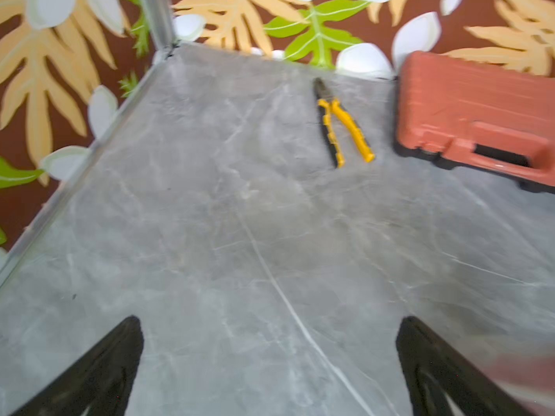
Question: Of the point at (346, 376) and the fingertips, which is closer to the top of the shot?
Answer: The fingertips are closer to the top edge than the point at (346, 376).

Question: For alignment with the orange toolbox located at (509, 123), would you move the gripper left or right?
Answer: From what I can see, right.

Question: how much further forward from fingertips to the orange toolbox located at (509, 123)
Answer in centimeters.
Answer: Roughly 29.6 centimeters.

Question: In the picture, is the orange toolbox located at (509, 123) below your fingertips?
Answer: No.

